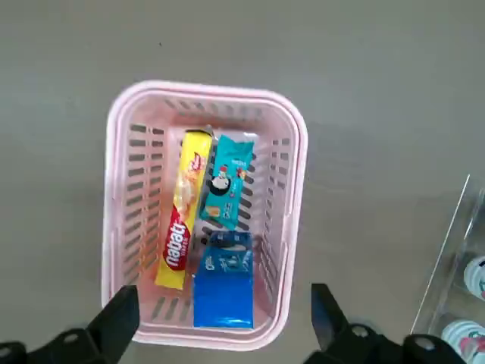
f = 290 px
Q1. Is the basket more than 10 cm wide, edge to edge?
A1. Yes.

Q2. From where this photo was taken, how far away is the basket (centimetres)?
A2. 30.5

